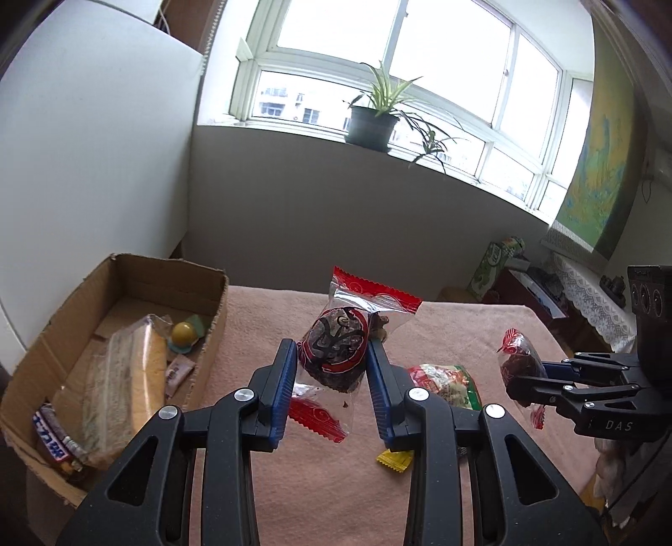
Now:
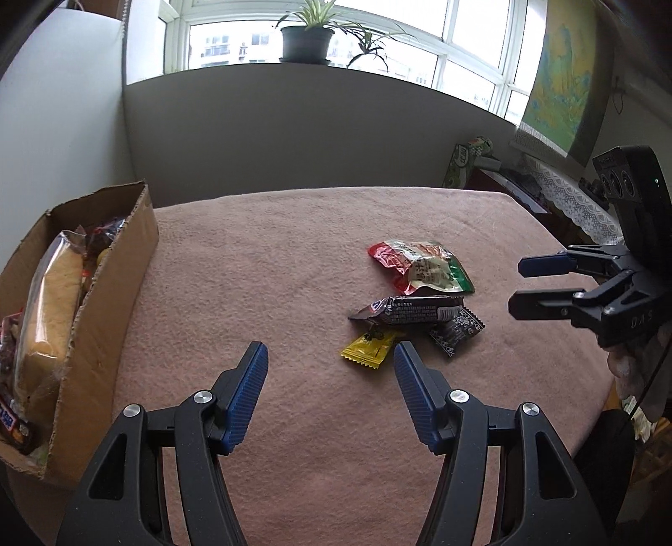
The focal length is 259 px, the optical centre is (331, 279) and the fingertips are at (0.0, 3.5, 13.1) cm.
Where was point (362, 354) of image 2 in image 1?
[392, 460]
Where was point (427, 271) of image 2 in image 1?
[449, 396]
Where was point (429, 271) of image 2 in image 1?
[451, 397]
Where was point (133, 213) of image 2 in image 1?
[219, 312]
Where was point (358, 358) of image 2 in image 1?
[389, 463]
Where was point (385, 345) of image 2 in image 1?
[410, 456]
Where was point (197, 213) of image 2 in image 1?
[262, 304]
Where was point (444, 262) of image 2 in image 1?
[464, 387]
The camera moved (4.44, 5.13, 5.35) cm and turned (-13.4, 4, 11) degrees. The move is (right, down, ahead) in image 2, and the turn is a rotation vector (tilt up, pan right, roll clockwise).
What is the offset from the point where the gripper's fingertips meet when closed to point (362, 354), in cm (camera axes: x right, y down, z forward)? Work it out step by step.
Same point in image 1: (392, 460)
Lens distortion: too large to triangulate
Depth by eye ~ 16.1 cm
Right of the camera ~ 2.0 cm
Down from the camera ~ 4.8 cm
Offset = (right, down, depth) - fingertips = (2.0, 4.8, 16.1) - (0.0, 3.5, 13.1) = (2.0, 1.3, 3.0) cm
Would the fingertips close on that exact spot? no
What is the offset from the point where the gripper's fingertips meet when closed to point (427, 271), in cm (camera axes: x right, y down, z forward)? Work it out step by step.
Same point in image 1: (449, 396)
Lens distortion: too large to triangulate
Depth by eye ~ 22.4 cm
Right of the camera ~ 8.7 cm
Down from the camera ~ -0.8 cm
Offset = (right, down, depth) - fingertips = (8.7, -0.8, 22.4) - (0.0, 3.5, 13.1) = (8.7, -4.3, 9.3) cm
Would the fingertips close on that exact spot? no
